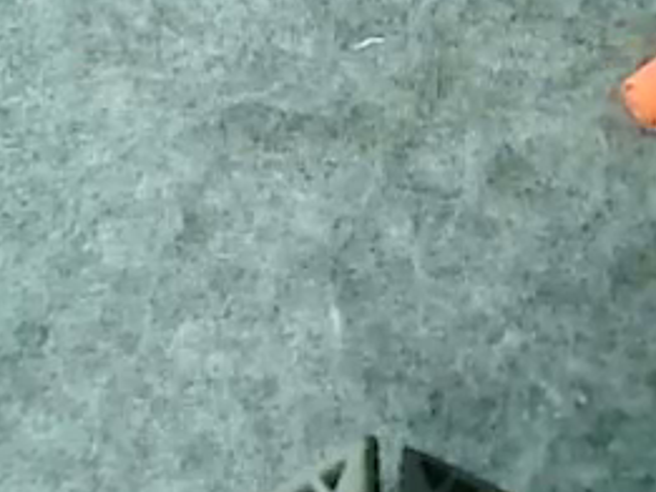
### What's the distance to point column 551, row 212 from the camera position, in centimeters? Format: JSON
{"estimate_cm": 18.2}

### Straight-line distance, point column 551, row 134 to point column 448, row 443, in centimeters? Format: JSON
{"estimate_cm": 5.3}

### What's the depth to point column 448, row 443, in centimeters? Format: JSON
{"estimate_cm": 17.7}

